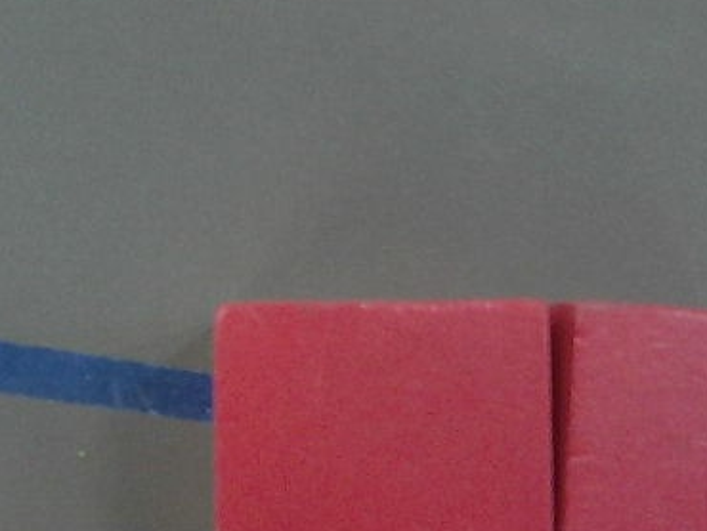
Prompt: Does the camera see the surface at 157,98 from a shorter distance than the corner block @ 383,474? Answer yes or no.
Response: no

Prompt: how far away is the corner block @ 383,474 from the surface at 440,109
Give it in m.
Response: approximately 0.087 m

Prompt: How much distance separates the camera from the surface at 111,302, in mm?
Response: approximately 176 mm

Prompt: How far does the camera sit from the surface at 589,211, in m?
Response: approximately 0.192 m

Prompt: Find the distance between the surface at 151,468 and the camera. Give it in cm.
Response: approximately 17.4 cm

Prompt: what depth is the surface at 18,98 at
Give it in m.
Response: approximately 0.177 m

